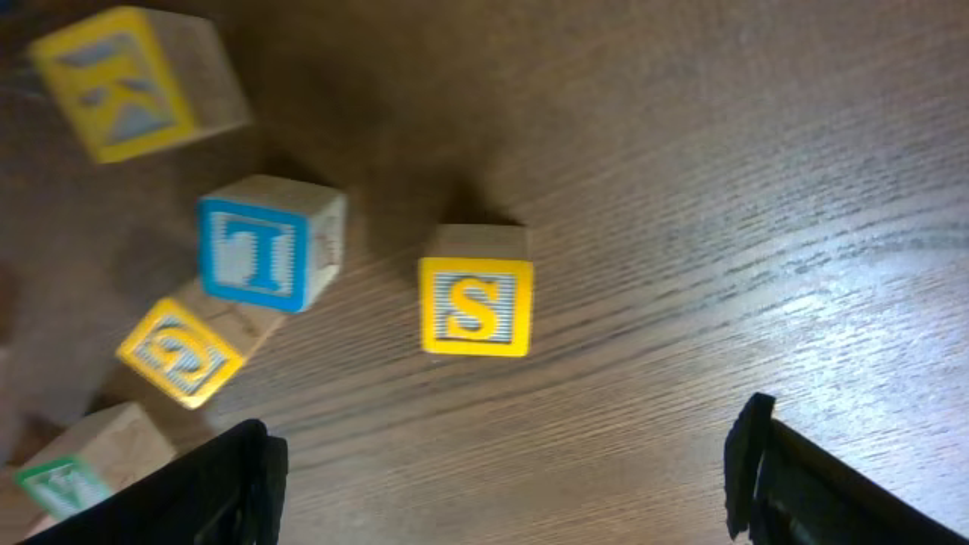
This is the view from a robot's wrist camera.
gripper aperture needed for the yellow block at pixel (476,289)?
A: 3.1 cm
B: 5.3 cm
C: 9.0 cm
A
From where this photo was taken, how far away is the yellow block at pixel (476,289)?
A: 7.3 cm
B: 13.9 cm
B
